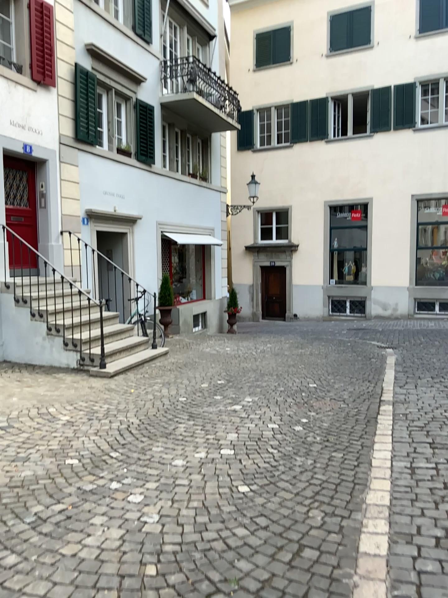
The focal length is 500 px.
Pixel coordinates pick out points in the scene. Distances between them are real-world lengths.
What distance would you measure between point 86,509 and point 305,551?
131cm

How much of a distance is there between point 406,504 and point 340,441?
122cm

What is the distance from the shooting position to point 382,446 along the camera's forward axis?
13.6ft

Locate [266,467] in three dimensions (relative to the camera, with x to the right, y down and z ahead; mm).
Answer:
(305, 1262, 3682)

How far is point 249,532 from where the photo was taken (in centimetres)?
273

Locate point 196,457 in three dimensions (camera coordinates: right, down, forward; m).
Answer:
(-0.22, 1.25, 3.84)

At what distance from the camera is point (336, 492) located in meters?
3.25

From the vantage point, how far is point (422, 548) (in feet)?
8.34

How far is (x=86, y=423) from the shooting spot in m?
4.73

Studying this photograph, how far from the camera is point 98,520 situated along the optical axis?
2.82 meters

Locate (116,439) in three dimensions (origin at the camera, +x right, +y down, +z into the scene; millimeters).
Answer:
(-933, 1221, 4266)

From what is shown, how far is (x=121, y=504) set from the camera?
303 centimetres

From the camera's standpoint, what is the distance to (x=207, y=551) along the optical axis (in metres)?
2.53

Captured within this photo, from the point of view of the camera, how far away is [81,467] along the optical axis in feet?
11.9
